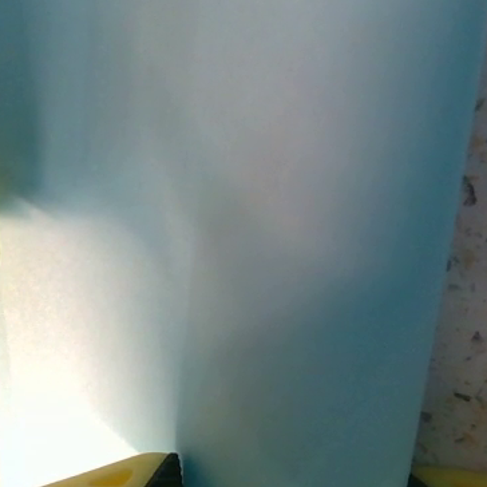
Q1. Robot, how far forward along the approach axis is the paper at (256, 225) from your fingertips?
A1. 0.005m

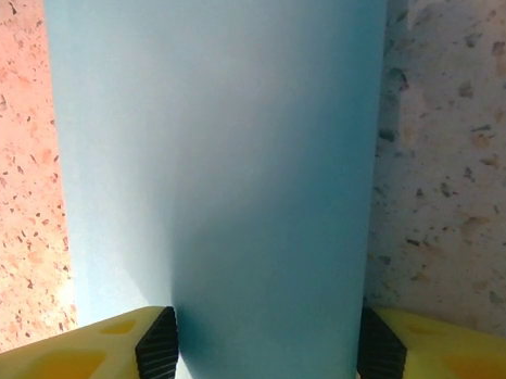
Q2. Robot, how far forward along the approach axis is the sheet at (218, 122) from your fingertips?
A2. 0.015m

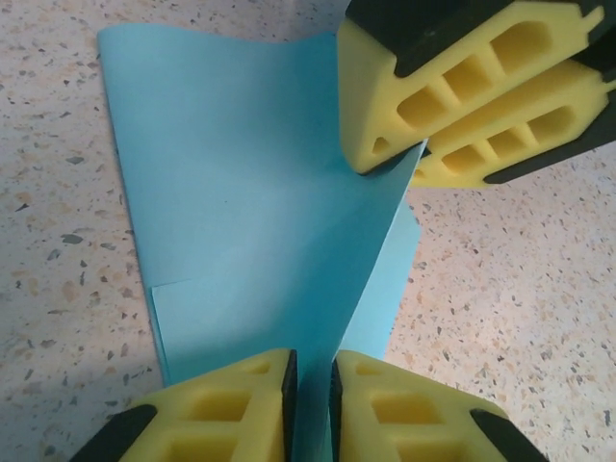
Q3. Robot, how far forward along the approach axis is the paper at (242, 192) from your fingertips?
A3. 0.049m

